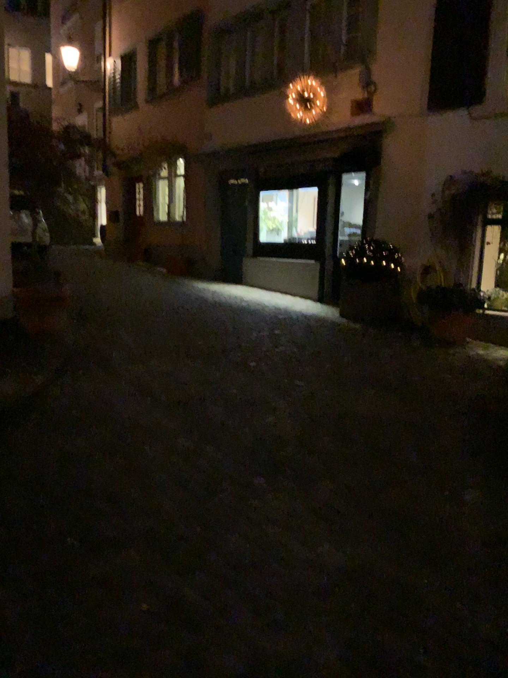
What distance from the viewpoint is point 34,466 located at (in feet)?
10.1

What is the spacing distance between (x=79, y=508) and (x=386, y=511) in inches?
59.0

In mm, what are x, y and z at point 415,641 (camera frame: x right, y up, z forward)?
(549, -1045, 1901)

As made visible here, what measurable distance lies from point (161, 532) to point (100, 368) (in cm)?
267

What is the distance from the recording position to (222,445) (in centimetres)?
352

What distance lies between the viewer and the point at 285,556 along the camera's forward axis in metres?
2.37

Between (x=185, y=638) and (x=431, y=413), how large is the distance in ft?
9.42

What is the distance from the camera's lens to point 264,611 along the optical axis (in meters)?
2.01

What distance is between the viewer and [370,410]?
4.24m

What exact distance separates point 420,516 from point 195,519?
3.64 ft

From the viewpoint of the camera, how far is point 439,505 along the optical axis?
2.88 metres

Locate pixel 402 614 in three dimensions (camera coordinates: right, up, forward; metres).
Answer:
(0.54, -1.03, 2.04)

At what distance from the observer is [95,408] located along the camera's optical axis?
13.2 ft

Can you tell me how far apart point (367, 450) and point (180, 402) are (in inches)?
57.9

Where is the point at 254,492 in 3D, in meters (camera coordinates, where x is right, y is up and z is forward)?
(0.01, -0.84, 2.92)

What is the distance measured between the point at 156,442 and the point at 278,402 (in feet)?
3.83

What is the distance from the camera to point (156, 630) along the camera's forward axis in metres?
1.87

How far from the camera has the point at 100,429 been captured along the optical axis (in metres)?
3.64
